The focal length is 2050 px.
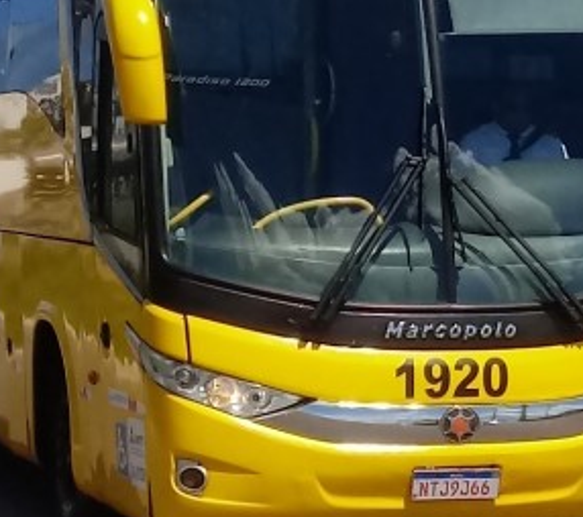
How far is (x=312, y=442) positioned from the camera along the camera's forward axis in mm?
8563

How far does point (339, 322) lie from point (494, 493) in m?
1.04

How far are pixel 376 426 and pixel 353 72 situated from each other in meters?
1.54

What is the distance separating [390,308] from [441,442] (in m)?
0.61

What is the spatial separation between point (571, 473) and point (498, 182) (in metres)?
1.31

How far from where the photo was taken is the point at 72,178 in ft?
32.7

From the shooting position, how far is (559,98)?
361 inches

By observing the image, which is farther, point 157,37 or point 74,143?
point 74,143

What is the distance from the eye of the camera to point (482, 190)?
8840 mm

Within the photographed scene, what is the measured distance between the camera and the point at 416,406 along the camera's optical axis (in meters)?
8.66

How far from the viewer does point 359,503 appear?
8.68 metres

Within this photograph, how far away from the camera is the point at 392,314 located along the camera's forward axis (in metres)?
8.64

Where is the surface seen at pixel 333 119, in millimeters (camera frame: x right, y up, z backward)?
(181, 604, -8856)

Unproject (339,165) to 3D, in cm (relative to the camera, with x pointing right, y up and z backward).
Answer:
(21, 40, -881)

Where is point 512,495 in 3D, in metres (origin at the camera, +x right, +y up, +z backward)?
(0.95, -1.03, -8.90)

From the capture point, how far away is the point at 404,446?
28.4ft

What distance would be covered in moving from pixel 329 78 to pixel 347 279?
3.05 ft

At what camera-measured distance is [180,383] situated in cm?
854

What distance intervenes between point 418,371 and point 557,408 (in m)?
0.69
